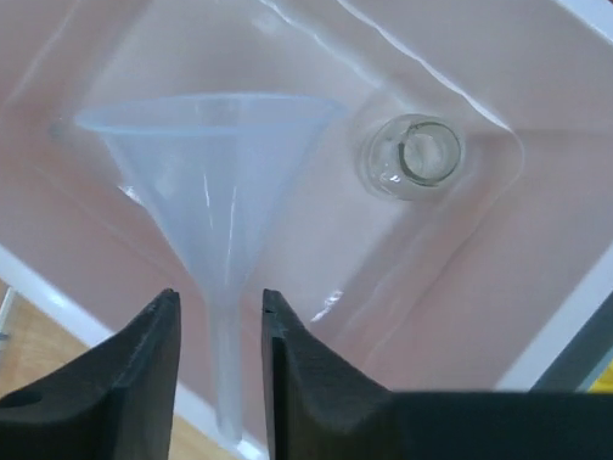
pixel [455, 179] range from camera: 13.1 in.
Euclidean pixel [247, 48]–pixel [94, 117]: 4.2 in.
viewer distance to pixel [170, 6]: 12.6 in.
